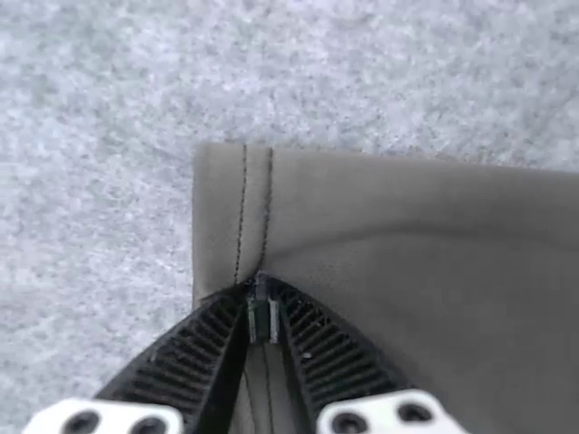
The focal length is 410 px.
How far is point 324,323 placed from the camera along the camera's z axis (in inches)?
3.92

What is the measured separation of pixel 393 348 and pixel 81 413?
0.280 feet

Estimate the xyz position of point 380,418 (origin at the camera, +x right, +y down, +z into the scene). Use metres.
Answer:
(0.017, 0.034, 0.069)

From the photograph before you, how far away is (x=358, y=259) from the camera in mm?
119

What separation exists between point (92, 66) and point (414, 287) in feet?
0.36

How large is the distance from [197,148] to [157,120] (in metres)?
0.01

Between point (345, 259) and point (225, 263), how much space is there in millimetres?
35

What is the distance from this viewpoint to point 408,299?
12.0cm

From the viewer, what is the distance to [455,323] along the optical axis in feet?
0.40

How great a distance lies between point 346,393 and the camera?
0.08m

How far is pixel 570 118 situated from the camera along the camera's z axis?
118 mm

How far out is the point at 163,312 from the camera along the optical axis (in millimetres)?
124

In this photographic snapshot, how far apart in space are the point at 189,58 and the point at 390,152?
62 millimetres

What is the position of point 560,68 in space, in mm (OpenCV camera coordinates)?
(79, -41, 116)

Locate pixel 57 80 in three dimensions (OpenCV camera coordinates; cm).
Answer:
(-6.2, -3.7, 11.5)

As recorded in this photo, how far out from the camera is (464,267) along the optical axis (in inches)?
4.68

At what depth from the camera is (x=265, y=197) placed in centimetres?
11.6

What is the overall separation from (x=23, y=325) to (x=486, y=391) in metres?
0.14
